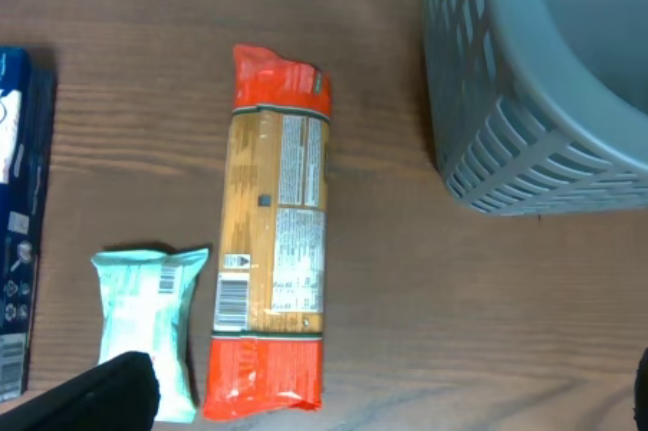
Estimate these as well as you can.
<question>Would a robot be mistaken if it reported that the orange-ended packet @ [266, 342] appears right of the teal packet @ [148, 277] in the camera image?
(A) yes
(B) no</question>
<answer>B</answer>
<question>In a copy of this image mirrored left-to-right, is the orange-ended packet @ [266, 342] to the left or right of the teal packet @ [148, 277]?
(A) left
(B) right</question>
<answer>A</answer>
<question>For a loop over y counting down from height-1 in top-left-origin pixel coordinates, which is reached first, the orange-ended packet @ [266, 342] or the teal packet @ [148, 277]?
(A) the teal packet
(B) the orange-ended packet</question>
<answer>B</answer>
